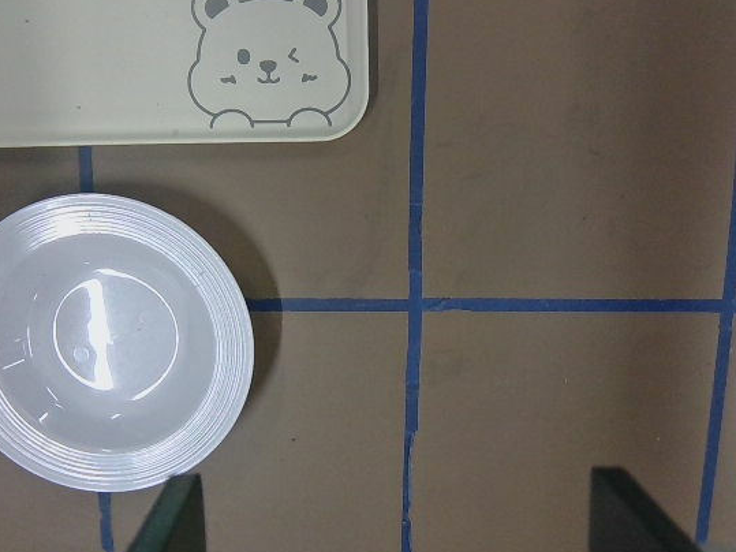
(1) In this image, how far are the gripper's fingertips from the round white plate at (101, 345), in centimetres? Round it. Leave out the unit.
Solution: 38
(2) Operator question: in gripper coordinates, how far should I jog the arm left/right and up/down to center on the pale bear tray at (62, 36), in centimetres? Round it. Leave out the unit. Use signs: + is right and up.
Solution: [-21, 19]
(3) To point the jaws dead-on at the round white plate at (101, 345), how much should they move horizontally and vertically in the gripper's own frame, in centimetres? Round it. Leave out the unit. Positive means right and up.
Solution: [-20, -4]
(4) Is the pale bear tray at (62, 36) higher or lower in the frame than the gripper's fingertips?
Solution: higher
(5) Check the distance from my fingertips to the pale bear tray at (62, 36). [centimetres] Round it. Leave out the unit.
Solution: 42
